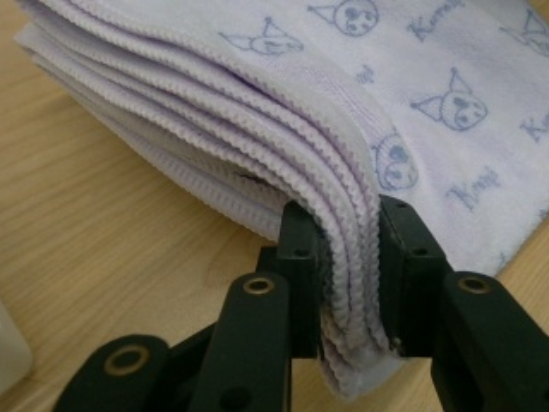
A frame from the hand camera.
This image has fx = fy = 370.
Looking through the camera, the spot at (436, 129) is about 13 cm away.
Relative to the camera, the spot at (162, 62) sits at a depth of 10 cm.
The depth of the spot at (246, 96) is 9 cm.
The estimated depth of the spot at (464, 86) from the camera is 14 cm.
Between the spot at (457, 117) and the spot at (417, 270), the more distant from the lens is the spot at (457, 117).
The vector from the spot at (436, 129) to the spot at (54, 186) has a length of 15 cm.
